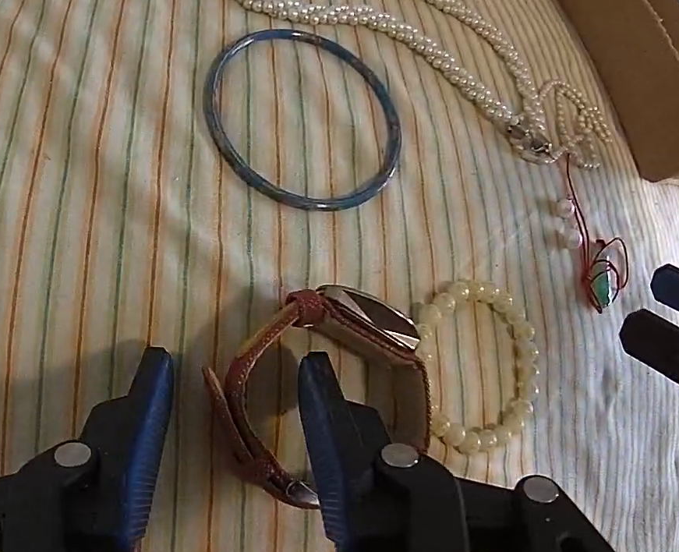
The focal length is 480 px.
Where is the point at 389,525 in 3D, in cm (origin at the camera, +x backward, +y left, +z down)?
(-6.8, -1.0, 3.9)

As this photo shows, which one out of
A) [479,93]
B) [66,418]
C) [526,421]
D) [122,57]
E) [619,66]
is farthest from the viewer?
[619,66]

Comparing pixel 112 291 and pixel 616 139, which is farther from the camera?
pixel 616 139

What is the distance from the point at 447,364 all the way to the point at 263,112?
0.336 feet

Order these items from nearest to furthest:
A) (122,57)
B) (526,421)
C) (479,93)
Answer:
1. (122,57)
2. (526,421)
3. (479,93)

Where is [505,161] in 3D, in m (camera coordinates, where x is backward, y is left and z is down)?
(-0.196, -0.074, -0.047)

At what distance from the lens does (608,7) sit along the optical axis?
243 mm

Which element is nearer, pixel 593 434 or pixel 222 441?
pixel 222 441

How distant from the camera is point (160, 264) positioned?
0.122 metres

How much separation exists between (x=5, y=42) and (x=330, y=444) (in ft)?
0.484

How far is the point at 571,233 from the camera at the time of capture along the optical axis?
20.4 cm

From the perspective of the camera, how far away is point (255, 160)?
0.466ft

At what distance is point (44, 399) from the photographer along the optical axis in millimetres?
100

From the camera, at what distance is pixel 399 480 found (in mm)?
74

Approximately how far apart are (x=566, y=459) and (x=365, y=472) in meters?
0.143

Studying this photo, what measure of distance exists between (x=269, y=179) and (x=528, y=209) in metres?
0.116

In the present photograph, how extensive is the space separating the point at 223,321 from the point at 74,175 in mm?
58

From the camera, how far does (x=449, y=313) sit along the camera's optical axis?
6.34 inches

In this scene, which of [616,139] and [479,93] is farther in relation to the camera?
[616,139]

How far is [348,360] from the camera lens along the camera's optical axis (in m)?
0.142

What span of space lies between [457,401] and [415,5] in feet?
0.562

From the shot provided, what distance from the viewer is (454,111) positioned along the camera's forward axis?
188 millimetres

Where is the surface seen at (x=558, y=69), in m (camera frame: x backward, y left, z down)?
(-0.245, -0.136, -0.116)
